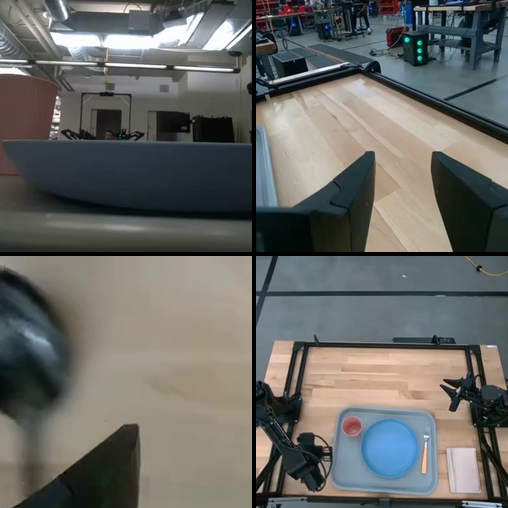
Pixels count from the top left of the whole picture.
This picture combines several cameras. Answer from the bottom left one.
**camera to the spot at 92,346 distance pls
Measure in cm.**
16.8cm

**Which is more close to camera, the spoon at pixel 16,358 or the spot at 122,460?**
the spot at 122,460

**Can you tell if the spot at 24,470 is more than 40cm away from the camera? Answer yes or no.**
no

**Range to the spot at 208,316? Measure in cm.**
15.8cm

**How far away does the spot at 143,482 sit from the point where this was shot? Measure in cm.**
17.2cm

**Give an estimate of the distance between the spoon at pixel 16,358 and the spot at 92,346. Measure in cm.**
3.1cm

**The spot at 239,444 is how far from the camera? Measure in cm.**
16.3cm

